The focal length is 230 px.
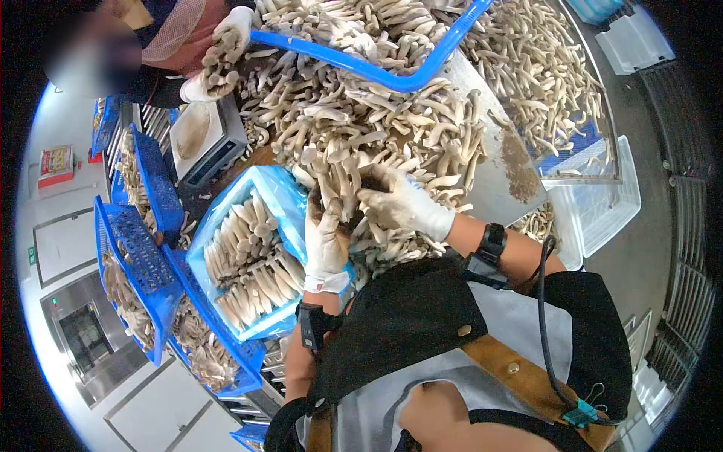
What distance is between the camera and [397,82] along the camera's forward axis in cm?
32.0

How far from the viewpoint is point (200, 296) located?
530 millimetres

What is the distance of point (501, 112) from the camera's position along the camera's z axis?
0.432 m

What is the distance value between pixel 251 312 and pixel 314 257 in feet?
1.062

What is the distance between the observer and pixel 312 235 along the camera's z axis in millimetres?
347

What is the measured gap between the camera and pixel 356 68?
1.028ft

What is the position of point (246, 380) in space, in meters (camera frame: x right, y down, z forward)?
(-0.415, 0.500, 0.585)

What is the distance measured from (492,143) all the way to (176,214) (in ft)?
3.456

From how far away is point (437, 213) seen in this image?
0.307 meters

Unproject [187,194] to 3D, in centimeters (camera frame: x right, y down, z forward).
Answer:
(-66.2, -14.1, 64.2)

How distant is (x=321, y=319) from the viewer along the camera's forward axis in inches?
12.57

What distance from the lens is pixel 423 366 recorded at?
0.677ft

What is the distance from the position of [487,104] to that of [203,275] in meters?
0.868

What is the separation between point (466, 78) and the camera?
0.426m

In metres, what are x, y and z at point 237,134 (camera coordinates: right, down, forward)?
(-0.358, -0.268, 0.513)
